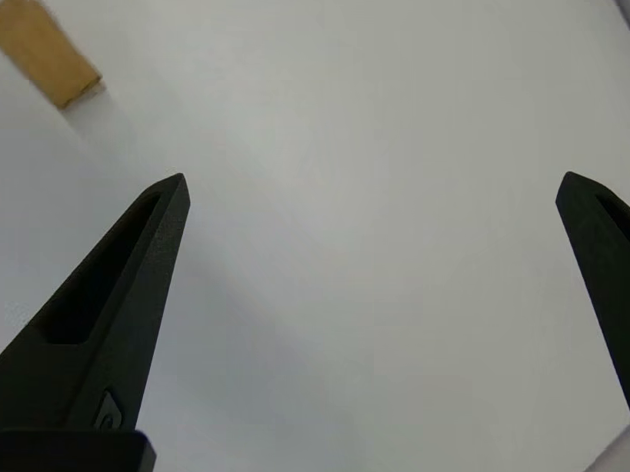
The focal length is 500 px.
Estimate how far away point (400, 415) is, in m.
0.42
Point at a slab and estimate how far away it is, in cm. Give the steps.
Location: (38, 48)
Edge pixels: (18, 70), (65, 32)
Size in pixels = sqrt((65 - 18)**2 + (70 - 32)**2) = 60 px
Real size ~ 3.5 cm
Distance from the camera = focal length * real size / size in pixels = 500 * 3.5 / 60 = 29.2 cm
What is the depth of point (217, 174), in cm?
36.5
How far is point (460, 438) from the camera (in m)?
0.44
